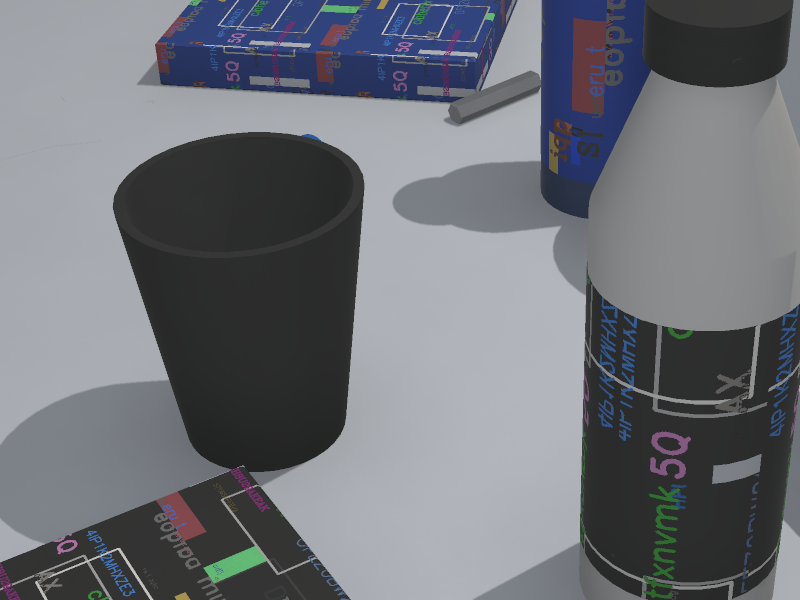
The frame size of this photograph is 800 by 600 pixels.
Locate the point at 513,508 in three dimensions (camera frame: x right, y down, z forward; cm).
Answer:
(3.2, 5.9, 43.1)

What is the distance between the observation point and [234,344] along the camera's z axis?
1.363ft

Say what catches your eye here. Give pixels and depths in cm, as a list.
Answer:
- cup (255, 307): 40.7 cm

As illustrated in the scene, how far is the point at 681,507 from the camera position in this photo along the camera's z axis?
359 mm

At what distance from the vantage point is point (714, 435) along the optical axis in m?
0.346

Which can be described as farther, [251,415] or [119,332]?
[119,332]

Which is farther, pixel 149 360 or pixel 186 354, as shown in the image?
pixel 149 360

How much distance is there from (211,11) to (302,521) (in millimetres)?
323

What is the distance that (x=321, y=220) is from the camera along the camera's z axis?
1.486ft

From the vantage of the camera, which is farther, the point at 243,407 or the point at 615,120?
the point at 615,120

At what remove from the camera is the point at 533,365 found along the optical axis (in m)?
0.486

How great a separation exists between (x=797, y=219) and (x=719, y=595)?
10.3 centimetres

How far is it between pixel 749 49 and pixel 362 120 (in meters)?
0.340

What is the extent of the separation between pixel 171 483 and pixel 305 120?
0.230 meters

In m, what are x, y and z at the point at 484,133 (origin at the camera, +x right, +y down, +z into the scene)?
(0.034, -0.068, 0.619)

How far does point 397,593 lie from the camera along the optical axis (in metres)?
0.405

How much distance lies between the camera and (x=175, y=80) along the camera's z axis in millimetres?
667

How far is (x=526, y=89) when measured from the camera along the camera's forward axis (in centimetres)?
64.0
